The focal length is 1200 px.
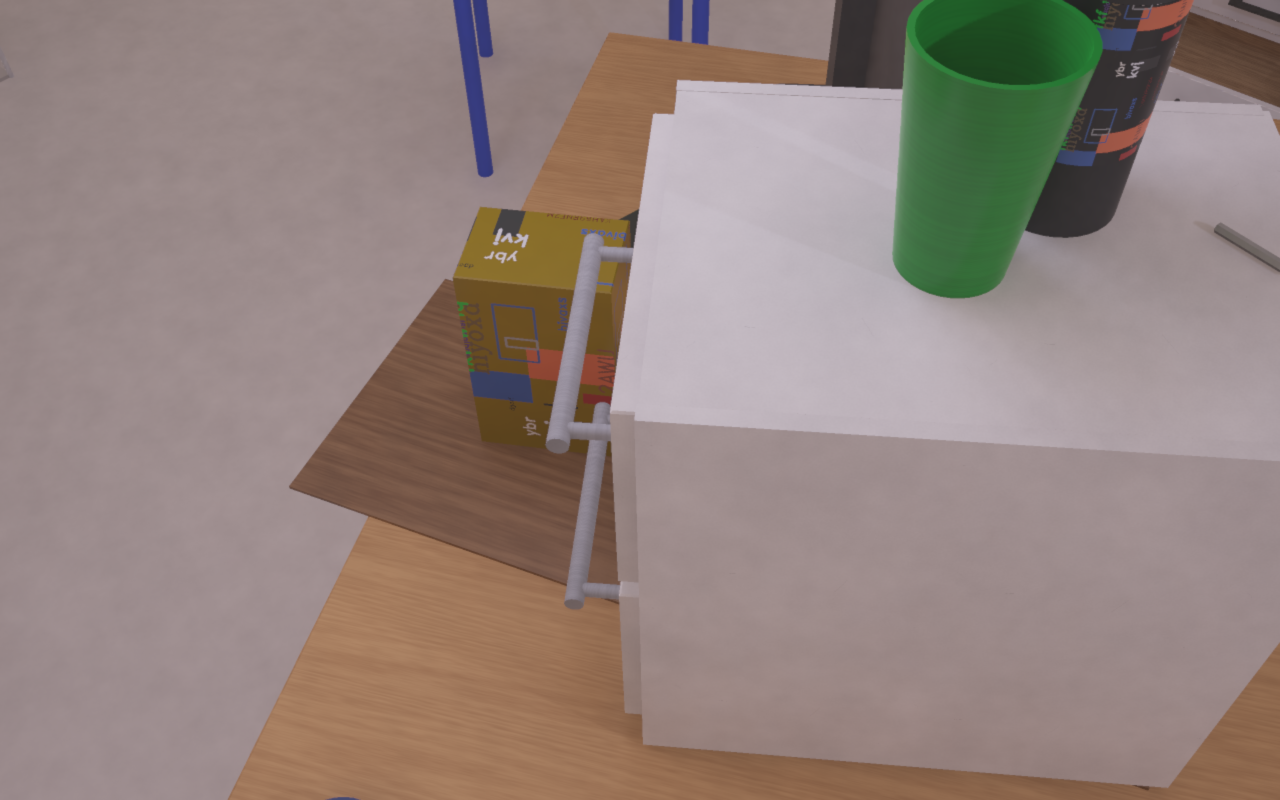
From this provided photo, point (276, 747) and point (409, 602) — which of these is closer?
point (276, 747)

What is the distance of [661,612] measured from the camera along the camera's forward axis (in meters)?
0.575

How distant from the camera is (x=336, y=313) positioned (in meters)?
1.911

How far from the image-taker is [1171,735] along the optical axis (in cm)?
61.8

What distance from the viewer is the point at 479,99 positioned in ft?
6.608

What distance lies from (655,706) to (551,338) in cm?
23.4

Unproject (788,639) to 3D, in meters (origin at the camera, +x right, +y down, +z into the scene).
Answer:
(0.072, 0.117, 0.582)

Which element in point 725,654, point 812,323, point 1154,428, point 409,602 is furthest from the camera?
point 409,602

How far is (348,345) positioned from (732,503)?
1.453 metres

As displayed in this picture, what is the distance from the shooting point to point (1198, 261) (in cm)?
52.5

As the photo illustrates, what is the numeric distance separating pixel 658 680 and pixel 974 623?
167 mm

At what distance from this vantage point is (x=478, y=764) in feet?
2.234

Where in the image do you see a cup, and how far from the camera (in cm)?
(982,132), 43.8 cm

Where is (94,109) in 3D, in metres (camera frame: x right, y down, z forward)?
(-1.042, -0.555, 2.286)

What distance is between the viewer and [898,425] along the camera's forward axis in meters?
0.465

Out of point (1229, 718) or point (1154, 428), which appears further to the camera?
point (1229, 718)

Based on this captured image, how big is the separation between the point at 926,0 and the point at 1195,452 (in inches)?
7.90

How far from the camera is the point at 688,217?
549mm
